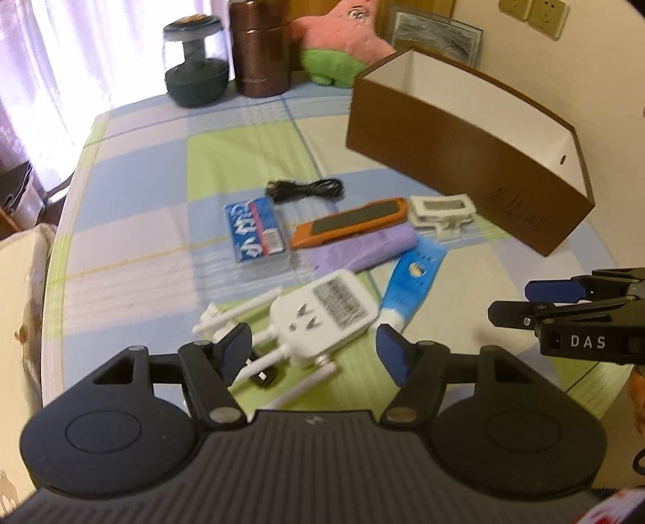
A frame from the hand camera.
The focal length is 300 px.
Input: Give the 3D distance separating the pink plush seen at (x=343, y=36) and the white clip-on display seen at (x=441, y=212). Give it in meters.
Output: The straight-line distance between the pink plush seen at (x=343, y=36) and the white clip-on display seen at (x=441, y=212) is 0.364 m.
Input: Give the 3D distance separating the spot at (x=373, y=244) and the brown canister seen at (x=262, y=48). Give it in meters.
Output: The straight-line distance between the spot at (x=373, y=244) and the brown canister seen at (x=262, y=48) is 0.386 m.
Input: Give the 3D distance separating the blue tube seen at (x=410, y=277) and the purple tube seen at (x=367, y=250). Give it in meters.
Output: The straight-line distance between the blue tube seen at (x=410, y=277) and the purple tube seen at (x=367, y=250) is 0.054 m.
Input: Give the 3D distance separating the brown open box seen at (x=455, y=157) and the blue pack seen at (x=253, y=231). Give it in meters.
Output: The straight-line distance between the brown open box seen at (x=455, y=157) and the blue pack seen at (x=253, y=231) is 0.253 m.
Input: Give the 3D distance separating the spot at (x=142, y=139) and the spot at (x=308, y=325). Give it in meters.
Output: The straight-line distance between the spot at (x=142, y=139) and the spot at (x=308, y=325) is 0.415 m.
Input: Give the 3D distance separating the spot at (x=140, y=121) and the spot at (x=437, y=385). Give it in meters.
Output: The straight-line distance between the spot at (x=140, y=121) and the spot at (x=437, y=385) is 0.582 m.
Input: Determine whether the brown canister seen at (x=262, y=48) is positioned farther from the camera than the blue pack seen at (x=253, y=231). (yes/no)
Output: yes
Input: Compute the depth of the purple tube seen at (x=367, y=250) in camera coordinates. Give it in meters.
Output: The camera is separated from the purple tube seen at (x=367, y=250) by 0.302 m.
